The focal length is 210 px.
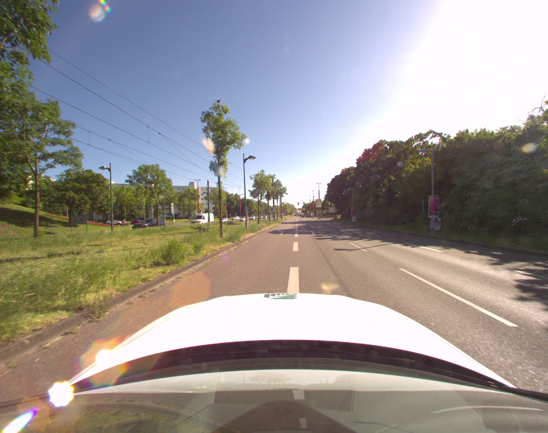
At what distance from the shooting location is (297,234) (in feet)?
52.9

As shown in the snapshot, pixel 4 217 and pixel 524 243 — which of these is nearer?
pixel 524 243

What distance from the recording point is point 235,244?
10.3 m

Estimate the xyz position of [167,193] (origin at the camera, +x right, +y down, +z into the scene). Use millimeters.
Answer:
(-14056, -2696, 26077)

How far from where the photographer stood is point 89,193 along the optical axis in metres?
29.1

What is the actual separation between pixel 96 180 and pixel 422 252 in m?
39.3

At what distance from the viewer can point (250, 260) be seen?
23.4ft

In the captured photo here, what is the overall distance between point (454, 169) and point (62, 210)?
43.5 m

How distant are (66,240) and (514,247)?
21.1 metres

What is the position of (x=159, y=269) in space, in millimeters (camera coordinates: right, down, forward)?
(-2999, 1359, 5177)

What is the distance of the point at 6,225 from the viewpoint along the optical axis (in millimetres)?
21802

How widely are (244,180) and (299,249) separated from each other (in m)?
9.03

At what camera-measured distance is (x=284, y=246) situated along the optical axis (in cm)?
1027

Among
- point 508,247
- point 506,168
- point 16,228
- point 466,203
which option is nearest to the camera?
point 508,247

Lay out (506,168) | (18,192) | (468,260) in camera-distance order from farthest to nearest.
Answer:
(18,192) > (506,168) > (468,260)

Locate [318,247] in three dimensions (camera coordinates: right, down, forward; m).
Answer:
(1.90, 1.51, 9.66)

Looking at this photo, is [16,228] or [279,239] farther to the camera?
[16,228]

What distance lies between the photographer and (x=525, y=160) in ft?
43.8

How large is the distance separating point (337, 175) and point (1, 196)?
5849 centimetres

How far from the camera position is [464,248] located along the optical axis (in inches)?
366

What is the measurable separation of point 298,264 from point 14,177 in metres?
41.9

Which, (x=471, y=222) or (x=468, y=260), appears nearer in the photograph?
(x=468, y=260)

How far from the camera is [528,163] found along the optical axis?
1319cm
